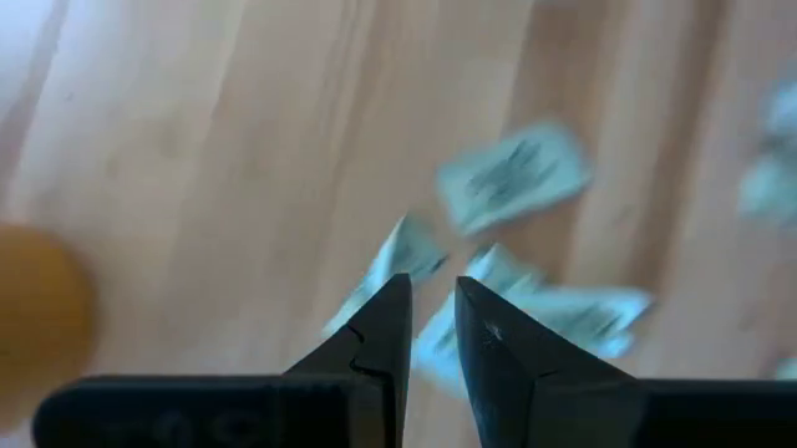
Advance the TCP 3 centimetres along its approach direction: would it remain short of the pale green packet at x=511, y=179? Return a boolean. True
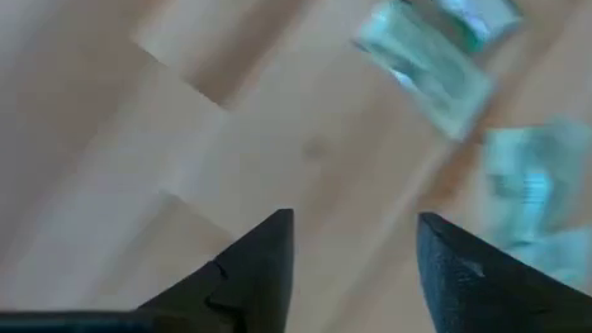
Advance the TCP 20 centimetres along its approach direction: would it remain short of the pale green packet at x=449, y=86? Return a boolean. False
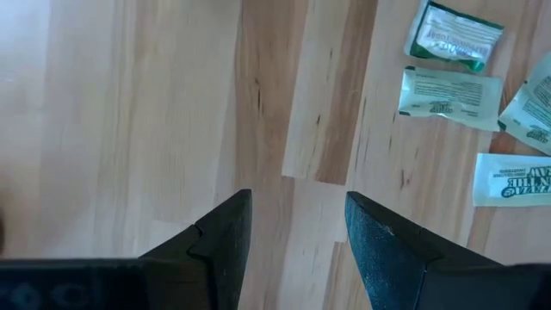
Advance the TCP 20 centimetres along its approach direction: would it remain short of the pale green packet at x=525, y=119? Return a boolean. False
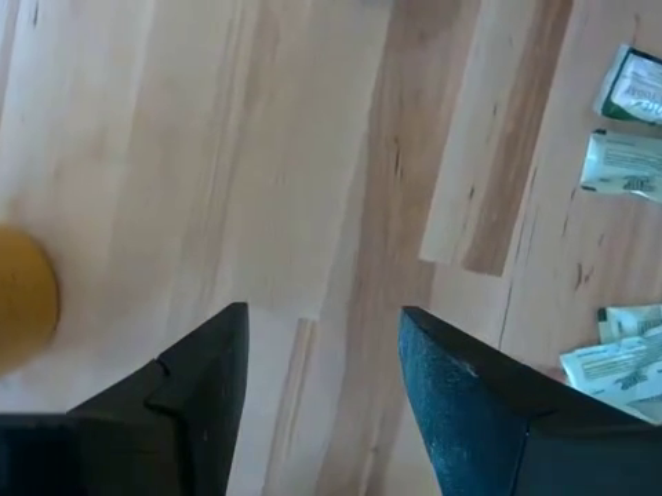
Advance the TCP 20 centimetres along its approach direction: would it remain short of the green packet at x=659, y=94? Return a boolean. False
